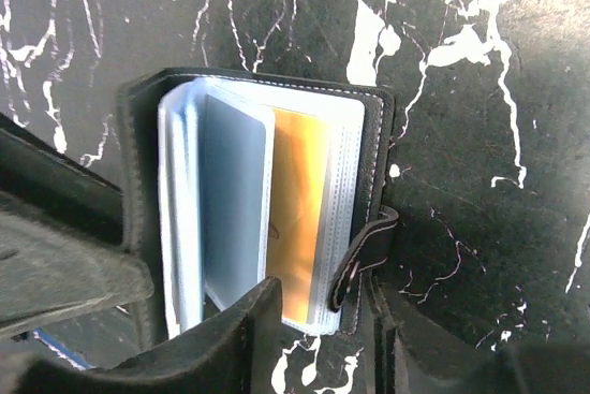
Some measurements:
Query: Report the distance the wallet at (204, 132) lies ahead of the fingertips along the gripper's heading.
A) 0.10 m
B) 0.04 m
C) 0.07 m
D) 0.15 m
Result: B)
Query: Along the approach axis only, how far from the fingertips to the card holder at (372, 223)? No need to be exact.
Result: 0.02 m
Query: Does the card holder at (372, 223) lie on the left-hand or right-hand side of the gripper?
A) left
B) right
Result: B)
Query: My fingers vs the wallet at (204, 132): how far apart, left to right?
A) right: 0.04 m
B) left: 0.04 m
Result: B)
